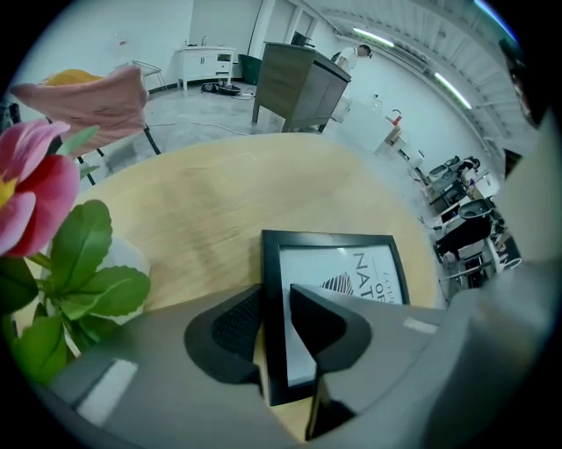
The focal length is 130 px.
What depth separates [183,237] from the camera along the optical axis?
0.345ft

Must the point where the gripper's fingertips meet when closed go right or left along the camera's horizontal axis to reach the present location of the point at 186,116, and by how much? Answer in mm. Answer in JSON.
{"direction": "left", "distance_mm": 942}

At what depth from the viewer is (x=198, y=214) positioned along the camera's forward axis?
118mm

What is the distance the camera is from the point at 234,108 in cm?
123.0

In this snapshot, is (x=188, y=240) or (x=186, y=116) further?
(x=186, y=116)

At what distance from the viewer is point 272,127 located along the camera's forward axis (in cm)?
117.7

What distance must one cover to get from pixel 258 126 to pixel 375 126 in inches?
71.78

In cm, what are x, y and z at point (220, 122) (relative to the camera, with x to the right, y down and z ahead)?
(-53.9, -96.6, 101.4)

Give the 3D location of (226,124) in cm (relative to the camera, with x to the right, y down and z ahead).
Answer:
(-46.9, -91.8, 101.1)

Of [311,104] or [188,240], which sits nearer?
[188,240]

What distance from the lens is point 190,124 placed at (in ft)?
2.981

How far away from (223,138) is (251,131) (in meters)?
0.277

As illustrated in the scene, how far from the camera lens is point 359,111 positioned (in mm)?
1506

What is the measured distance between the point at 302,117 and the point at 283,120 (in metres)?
0.511

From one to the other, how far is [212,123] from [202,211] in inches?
53.85

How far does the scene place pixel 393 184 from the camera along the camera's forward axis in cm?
148.9

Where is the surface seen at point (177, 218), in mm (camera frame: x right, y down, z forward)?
(-97, -5, 111)

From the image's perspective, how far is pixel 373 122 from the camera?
4.832ft

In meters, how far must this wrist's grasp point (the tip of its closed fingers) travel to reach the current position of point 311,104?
1.336

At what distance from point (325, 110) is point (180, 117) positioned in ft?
4.862

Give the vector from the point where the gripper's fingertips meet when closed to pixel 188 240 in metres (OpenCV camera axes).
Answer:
(-0.088, -0.038, -0.005)

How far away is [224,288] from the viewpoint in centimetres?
9.7

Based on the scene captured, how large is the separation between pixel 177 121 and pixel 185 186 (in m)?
1.494
